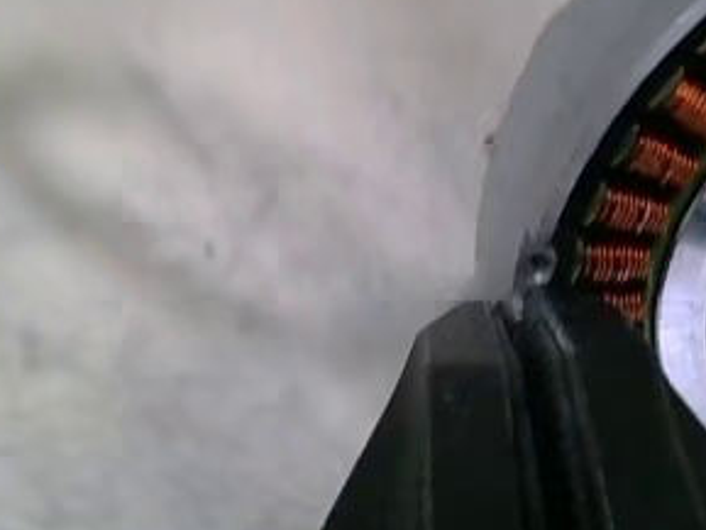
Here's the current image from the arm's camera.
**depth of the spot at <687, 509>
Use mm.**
About 62mm.

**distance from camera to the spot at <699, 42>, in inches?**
About 3.4in.

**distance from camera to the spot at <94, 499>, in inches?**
About 5.9in.

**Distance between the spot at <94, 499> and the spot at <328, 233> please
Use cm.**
About 5.5cm.

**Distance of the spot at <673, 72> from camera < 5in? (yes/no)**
Yes.

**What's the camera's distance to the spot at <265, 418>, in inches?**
About 6.0in.

